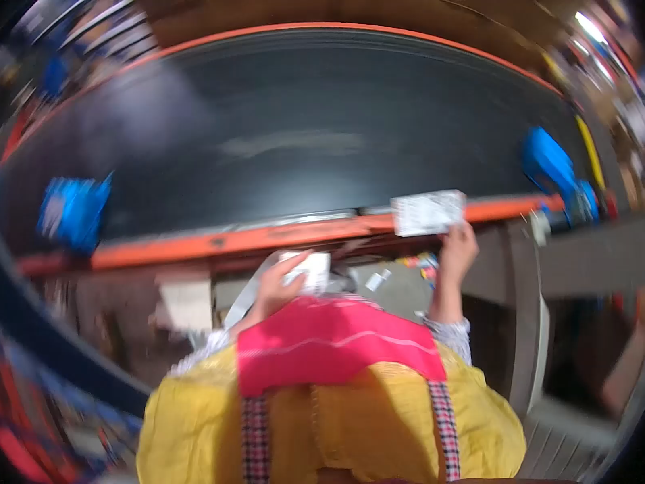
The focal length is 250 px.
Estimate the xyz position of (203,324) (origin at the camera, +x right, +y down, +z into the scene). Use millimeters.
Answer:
(-640, 457, 1180)

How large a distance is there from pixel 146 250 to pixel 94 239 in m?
0.212

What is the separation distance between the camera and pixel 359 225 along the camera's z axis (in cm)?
60.5

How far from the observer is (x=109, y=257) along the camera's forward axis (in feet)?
1.743

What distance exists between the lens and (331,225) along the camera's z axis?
0.610 metres

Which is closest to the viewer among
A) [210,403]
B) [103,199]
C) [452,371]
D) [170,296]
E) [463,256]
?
[210,403]

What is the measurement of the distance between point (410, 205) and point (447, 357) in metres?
0.270

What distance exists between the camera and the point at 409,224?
442 mm

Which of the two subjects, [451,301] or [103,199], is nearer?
[451,301]

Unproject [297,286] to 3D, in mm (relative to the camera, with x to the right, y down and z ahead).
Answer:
(-40, 71, 393)

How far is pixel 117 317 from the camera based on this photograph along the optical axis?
4.196ft

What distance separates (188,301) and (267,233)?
89.9 cm

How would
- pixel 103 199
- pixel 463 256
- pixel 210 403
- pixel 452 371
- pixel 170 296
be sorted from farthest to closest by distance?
pixel 170 296
pixel 103 199
pixel 463 256
pixel 452 371
pixel 210 403

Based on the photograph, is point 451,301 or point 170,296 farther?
point 170,296

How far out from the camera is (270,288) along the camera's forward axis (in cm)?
36.2

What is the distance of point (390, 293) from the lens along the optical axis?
1.354 metres

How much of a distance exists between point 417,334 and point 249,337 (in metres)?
0.210

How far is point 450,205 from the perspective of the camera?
41.2cm

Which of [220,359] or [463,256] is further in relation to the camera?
[463,256]

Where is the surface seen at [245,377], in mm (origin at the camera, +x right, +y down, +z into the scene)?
(-76, 138, 215)

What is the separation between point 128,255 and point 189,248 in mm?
213

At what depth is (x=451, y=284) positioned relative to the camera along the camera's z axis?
385 mm

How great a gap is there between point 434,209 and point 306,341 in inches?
12.70
